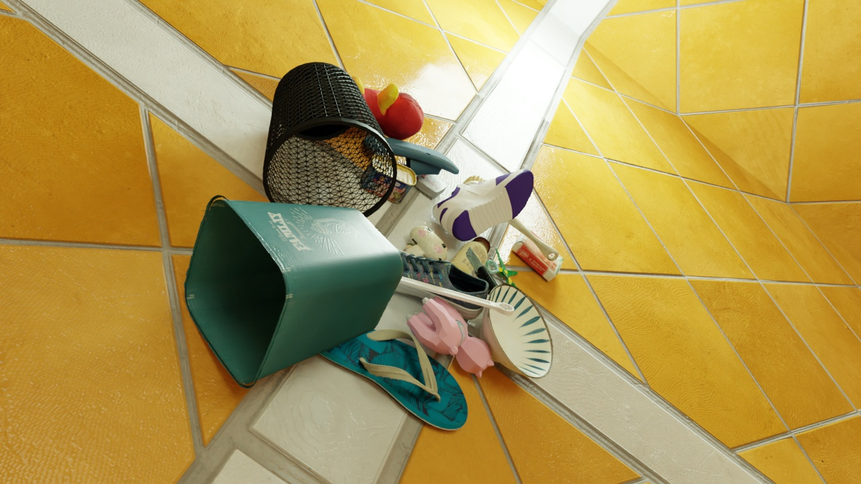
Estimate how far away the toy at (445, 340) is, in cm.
101.7
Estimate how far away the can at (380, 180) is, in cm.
122.6
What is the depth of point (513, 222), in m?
1.317
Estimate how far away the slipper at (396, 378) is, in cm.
94.1
